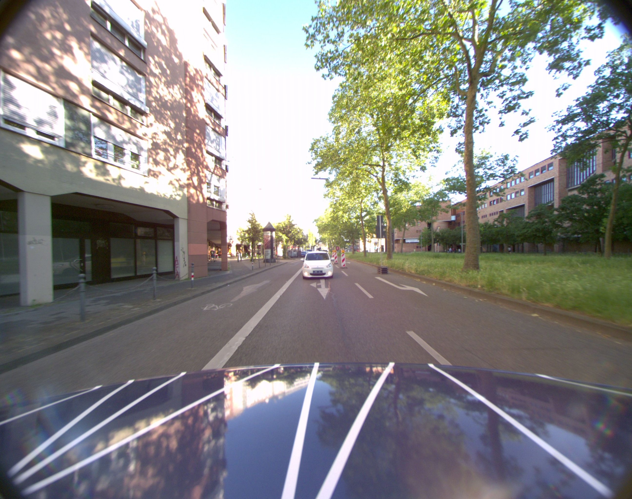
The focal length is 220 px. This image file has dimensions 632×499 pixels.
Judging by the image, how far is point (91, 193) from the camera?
292 inches

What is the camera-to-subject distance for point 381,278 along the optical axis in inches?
511

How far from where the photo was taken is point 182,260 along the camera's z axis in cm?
1114

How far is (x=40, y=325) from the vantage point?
5.02m

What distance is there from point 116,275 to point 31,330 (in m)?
7.03

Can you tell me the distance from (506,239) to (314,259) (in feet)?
124

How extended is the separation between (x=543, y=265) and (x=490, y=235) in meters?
26.1

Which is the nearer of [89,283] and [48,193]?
[48,193]

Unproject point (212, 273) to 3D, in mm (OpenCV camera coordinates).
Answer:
(-7303, 1479, 15486)

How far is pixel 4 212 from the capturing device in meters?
7.33

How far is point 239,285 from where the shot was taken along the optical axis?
11.5 meters

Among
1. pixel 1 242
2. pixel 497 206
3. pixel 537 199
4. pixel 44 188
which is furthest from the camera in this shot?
pixel 497 206

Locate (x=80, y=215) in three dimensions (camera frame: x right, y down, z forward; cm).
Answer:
(-995, -154, 932)

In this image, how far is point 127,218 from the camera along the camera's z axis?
11163mm

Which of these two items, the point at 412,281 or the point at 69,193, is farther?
the point at 412,281

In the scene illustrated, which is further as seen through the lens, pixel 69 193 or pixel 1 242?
pixel 1 242

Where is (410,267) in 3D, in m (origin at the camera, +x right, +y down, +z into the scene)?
(5.80, 0.99, 13.82)

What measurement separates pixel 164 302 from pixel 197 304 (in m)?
1.00

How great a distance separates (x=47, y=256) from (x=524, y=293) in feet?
44.7

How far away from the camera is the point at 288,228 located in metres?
38.4

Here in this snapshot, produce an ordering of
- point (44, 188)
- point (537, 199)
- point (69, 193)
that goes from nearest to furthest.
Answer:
point (44, 188)
point (69, 193)
point (537, 199)

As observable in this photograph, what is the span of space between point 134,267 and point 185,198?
178 inches

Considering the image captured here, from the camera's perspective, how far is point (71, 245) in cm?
904
